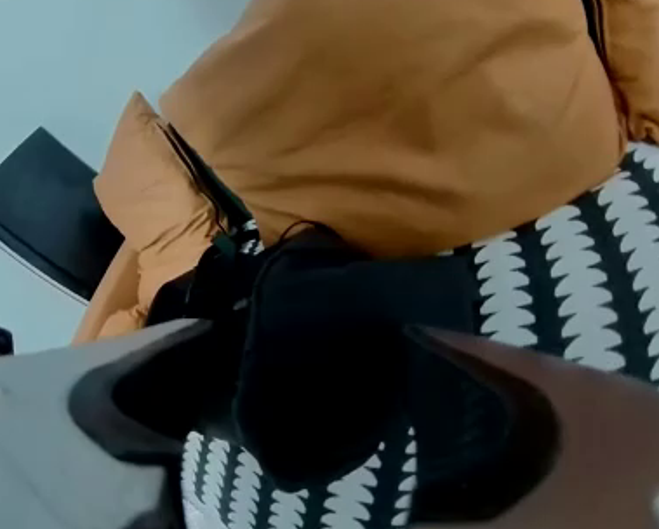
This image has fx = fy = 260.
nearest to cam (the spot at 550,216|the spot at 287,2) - the spot at 287,2
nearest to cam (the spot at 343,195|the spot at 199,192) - the spot at 343,195
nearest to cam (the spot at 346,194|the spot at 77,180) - the spot at 346,194
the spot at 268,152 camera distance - 267 mm
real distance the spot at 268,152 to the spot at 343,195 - 98 mm
